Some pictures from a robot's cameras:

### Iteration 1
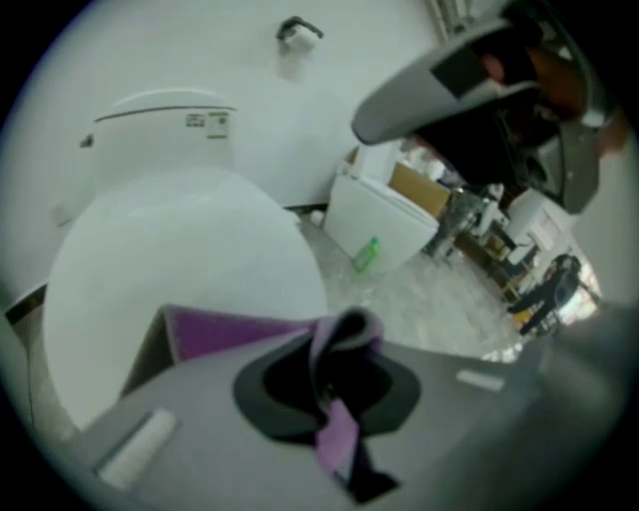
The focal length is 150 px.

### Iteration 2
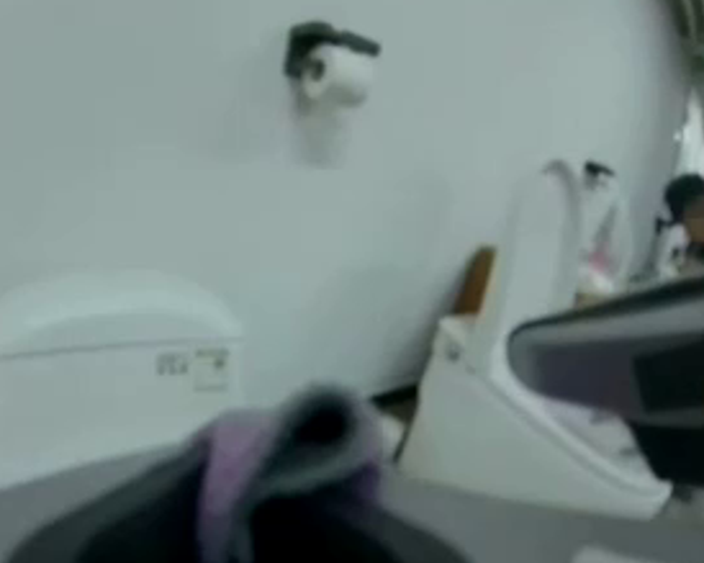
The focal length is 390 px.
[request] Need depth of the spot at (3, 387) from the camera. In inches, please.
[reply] 12.9 inches.
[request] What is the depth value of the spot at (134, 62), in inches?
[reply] 20.3 inches.
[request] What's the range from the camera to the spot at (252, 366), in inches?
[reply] 38.4 inches.
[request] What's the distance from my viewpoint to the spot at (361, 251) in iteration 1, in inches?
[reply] 34.1 inches.
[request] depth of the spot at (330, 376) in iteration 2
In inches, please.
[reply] 46.8 inches.
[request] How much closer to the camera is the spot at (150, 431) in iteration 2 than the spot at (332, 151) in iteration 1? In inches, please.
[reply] 18.4 inches.
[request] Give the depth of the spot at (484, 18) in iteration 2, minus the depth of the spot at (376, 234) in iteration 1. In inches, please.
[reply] 9.3 inches.
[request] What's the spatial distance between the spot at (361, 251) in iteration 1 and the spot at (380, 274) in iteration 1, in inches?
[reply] 9.0 inches.
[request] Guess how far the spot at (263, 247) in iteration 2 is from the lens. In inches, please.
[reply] 33.2 inches.
